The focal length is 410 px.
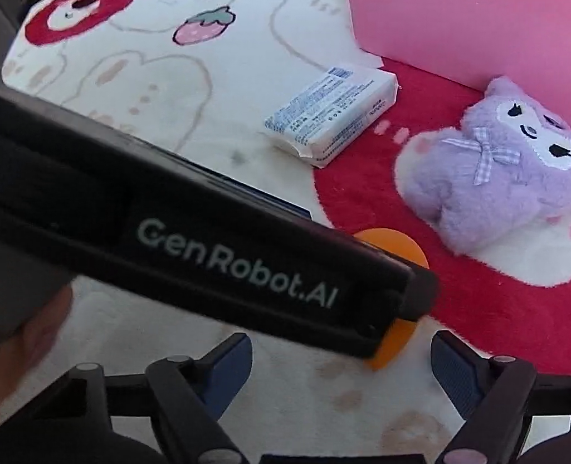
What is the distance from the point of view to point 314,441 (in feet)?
0.455

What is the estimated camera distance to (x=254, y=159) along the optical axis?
0.237 m

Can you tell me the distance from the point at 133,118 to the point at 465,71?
23.7 centimetres

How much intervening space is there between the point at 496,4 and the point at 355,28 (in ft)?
0.385

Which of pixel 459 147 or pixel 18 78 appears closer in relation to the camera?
pixel 459 147

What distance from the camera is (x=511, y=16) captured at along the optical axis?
0.186m

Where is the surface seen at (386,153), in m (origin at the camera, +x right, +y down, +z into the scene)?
(0.056, -0.044, 0.224)

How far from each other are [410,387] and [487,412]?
0.085 m

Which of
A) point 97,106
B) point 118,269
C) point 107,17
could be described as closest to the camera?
point 118,269

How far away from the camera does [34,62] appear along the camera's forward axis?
0.400 metres

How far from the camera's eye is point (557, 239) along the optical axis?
0.565ft

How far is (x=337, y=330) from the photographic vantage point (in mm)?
80

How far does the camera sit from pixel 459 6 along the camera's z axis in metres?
0.206

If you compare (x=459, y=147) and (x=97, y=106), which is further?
(x=97, y=106)

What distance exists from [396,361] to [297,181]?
111mm

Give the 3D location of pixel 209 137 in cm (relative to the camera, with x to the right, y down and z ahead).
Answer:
(-4.9, -6.0, 25.7)

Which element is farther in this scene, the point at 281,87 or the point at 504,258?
the point at 281,87

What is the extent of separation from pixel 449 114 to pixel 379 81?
0.048 metres

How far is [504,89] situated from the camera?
199mm

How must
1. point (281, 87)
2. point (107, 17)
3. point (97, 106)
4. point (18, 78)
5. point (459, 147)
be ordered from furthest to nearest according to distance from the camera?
1. point (107, 17)
2. point (18, 78)
3. point (97, 106)
4. point (281, 87)
5. point (459, 147)

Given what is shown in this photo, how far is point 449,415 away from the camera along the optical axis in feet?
0.446

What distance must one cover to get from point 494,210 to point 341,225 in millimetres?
73

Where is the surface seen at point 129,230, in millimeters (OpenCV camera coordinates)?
(-23, 0, 58)
